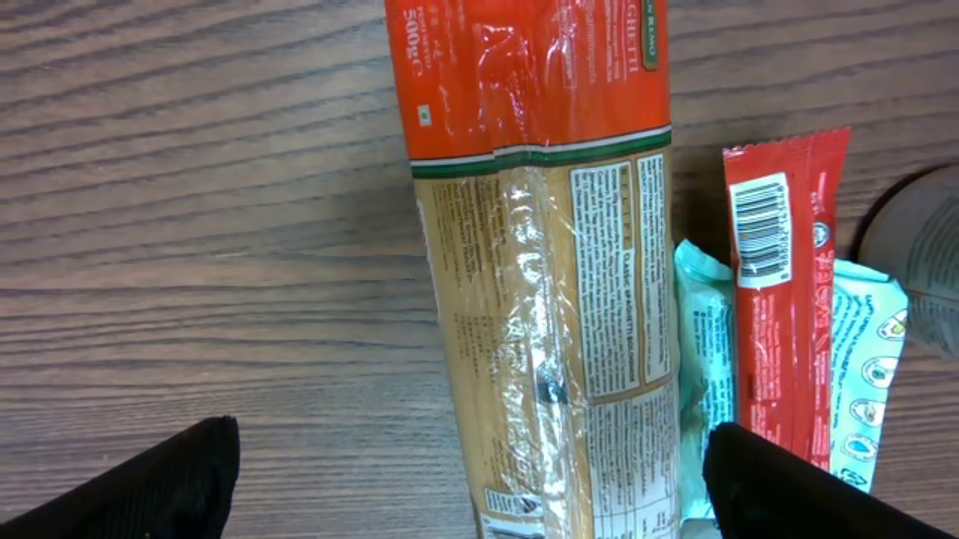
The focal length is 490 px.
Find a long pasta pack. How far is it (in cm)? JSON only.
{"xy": [541, 225], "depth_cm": 13.9}
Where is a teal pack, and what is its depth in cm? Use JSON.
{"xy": [860, 373], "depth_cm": 16.7}
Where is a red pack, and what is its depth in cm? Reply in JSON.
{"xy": [779, 313], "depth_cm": 14.6}
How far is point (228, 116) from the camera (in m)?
0.164
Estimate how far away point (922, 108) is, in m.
0.169
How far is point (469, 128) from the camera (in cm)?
13.5
